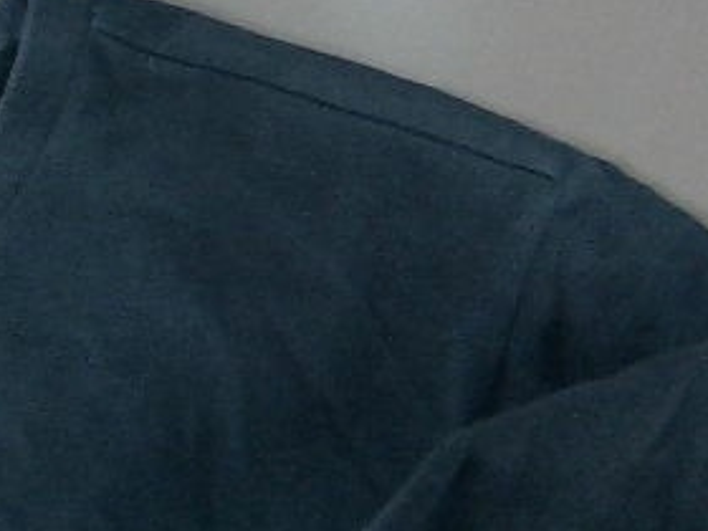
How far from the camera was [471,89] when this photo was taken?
30.1 cm

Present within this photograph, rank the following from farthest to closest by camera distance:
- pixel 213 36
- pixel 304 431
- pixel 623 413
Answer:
1. pixel 213 36
2. pixel 304 431
3. pixel 623 413

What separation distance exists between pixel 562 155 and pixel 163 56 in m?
0.10

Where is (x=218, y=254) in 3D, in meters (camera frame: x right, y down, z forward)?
(-0.033, -0.003, 0.287)

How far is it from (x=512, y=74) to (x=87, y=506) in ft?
0.49

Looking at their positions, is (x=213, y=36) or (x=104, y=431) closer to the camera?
(x=104, y=431)

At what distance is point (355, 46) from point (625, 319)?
10.1 centimetres

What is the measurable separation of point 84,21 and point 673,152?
0.502ft

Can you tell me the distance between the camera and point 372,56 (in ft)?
1.01

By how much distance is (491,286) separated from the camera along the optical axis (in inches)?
10.70

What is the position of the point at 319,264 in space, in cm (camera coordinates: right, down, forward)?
(-0.8, 0.0, 28.2)

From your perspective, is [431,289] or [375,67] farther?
[375,67]

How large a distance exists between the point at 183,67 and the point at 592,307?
0.393 feet

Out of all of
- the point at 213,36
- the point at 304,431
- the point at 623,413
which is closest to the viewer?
the point at 623,413

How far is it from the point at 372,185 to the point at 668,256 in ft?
0.23

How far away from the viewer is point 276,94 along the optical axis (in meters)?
0.30

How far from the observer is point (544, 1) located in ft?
1.00

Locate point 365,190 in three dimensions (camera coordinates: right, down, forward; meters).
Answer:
(0.003, -0.018, 0.285)

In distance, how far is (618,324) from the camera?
0.879 feet

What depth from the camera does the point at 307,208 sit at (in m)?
0.29

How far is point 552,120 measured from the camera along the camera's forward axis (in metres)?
0.30

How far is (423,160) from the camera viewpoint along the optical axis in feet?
0.93

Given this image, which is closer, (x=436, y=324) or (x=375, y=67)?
(x=436, y=324)
